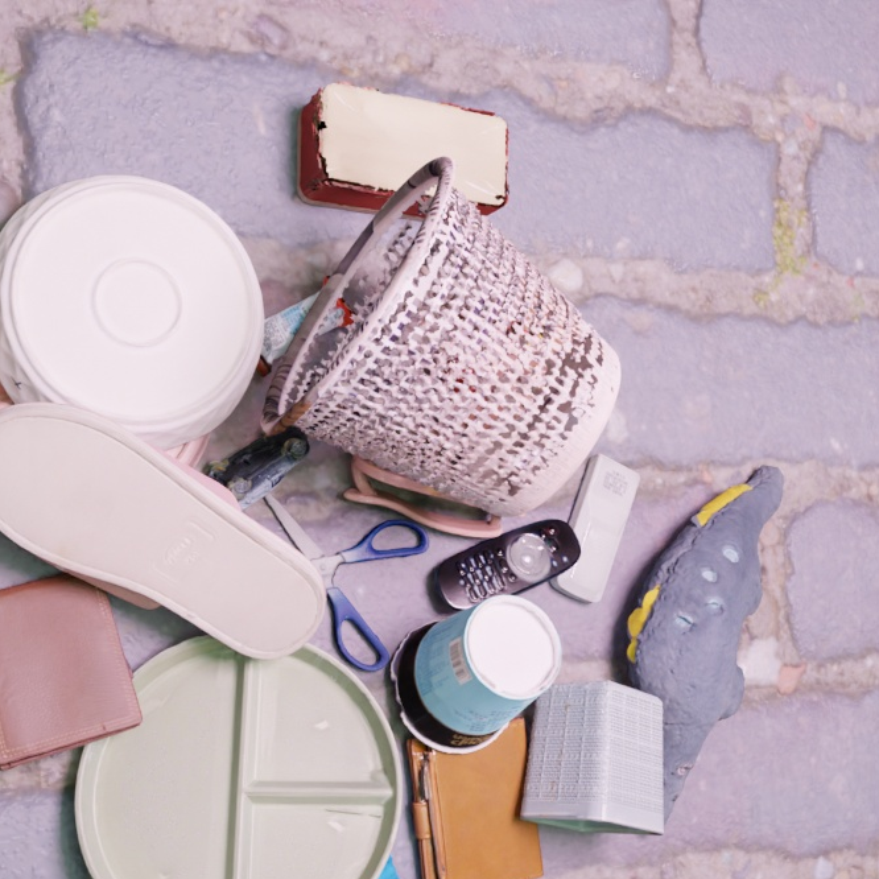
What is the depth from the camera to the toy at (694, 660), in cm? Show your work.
Edges: (735, 484), (669, 813)
Actual size across the view ≈ 29.4 cm
Size in the image = √((735 − 669)² + (813 − 484)²) = 336 px
Focal length ≈ 1210 px
Distance = focal length × actual size / size in the image = 1210 × 29.4 / 336 = 105.9 cm
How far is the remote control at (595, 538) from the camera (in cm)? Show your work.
Edges: (617, 461), (572, 598)
Actual size across the view ≈ 12.6 cm
Size in the image = √((617 − 572)² + (598 − 461)²) = 144 px
Distance = focal length × actual size / size in the image = 1210 × 12.6 / 144 = 105.9 cm
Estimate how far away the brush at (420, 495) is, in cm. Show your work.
Edges: (349, 472), (501, 533)
Actual size across the view ≈ 13.1 cm
Size in the image = √((501 − 349)² + (533 − 472)²) = 164 px
Distance = focal length × actual size / size in the image = 1210 × 13.1 / 164 = 96.7 cm
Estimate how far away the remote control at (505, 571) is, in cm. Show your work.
Edges: (429, 592), (578, 540)
Actual size across the view ≈ 13.2 cm
Size in the image = √((578 − 429)² + (592 − 540)²) = 158 px
Distance = focal length × actual size / size in the image = 1210 × 13.2 / 158 = 101.1 cm
